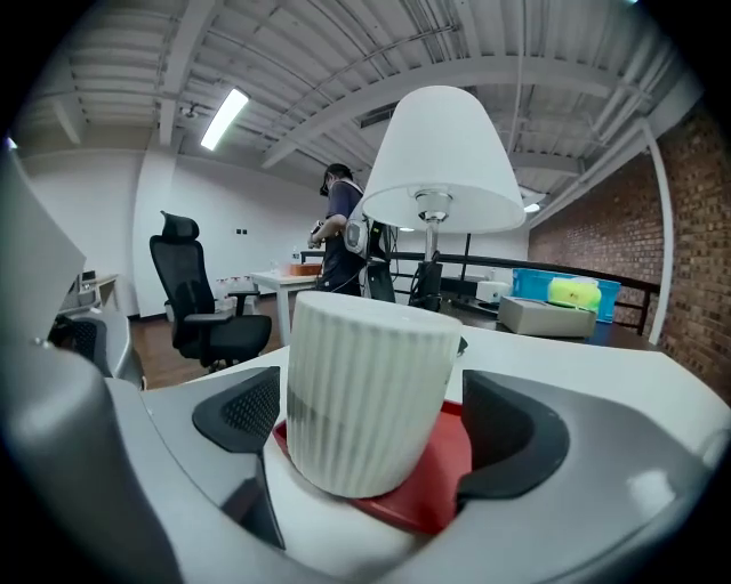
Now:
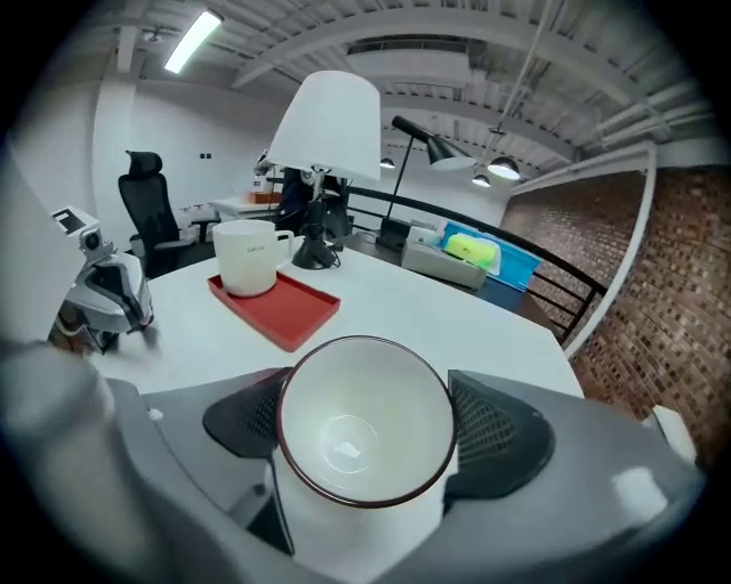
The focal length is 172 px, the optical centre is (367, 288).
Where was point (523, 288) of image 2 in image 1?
[610, 318]
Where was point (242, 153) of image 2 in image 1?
[275, 230]
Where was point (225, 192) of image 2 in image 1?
[264, 264]
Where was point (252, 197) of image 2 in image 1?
[293, 270]
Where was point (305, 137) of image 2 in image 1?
[455, 156]
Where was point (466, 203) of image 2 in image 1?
[490, 247]
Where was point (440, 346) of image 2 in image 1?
out of view
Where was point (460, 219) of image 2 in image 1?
[506, 264]
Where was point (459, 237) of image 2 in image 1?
[560, 283]
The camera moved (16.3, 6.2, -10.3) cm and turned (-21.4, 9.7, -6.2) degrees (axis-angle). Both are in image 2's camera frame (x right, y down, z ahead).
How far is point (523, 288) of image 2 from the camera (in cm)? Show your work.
Same point in image 1: (610, 318)
Lens distortion: too large to triangulate
Depth ≈ 54.9 cm
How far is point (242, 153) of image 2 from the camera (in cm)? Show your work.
Same point in image 1: (275, 230)
Lens distortion: too large to triangulate
Depth ≈ 244.9 cm
